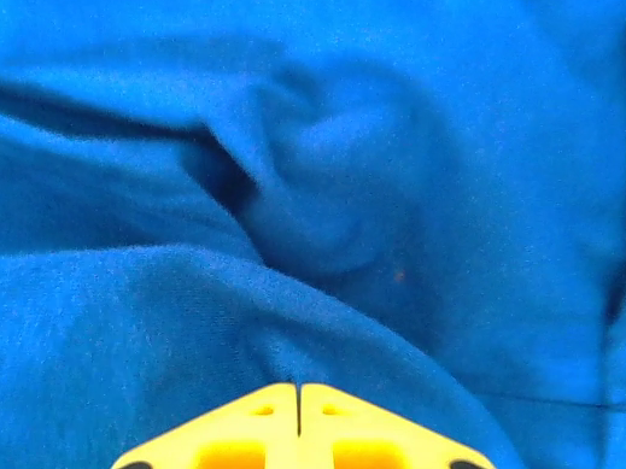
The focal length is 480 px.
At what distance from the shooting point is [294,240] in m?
0.120

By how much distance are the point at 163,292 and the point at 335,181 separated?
0.049m

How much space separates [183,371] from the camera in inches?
4.36

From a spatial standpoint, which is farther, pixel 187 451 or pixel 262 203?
pixel 262 203

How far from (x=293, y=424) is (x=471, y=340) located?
6.6cm

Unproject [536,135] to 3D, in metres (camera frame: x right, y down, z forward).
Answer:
(0.053, -0.024, 0.115)

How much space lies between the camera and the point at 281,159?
11.7 centimetres

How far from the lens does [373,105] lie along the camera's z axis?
11.6 cm

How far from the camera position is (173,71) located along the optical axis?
11.8 centimetres

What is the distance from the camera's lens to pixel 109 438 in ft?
0.354

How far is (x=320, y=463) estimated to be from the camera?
63 millimetres

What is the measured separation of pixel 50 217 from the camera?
0.118m

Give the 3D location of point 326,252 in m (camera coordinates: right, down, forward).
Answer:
(0.003, 0.005, 0.121)

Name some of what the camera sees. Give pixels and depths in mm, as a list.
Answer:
- blue cloth (333, 182): 117 mm

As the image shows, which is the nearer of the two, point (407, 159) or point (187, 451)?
point (187, 451)

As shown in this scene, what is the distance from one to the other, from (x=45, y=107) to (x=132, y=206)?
0.036 m

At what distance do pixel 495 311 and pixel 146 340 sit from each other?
8.6 cm

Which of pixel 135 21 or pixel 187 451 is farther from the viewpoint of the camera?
pixel 135 21
